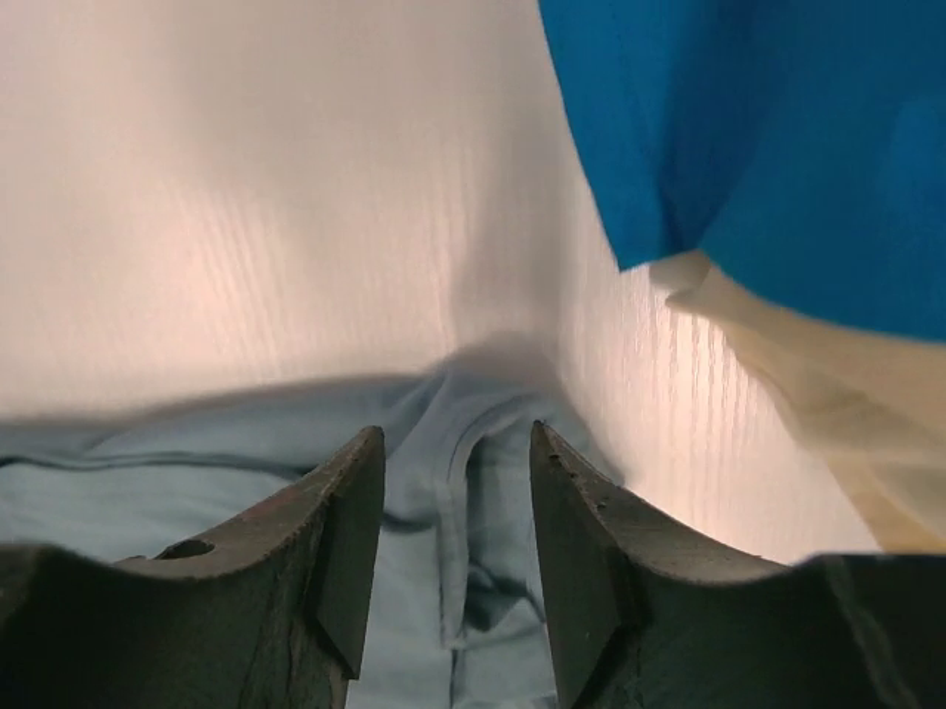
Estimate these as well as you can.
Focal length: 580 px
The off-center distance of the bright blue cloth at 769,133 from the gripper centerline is 0.059 metres right.
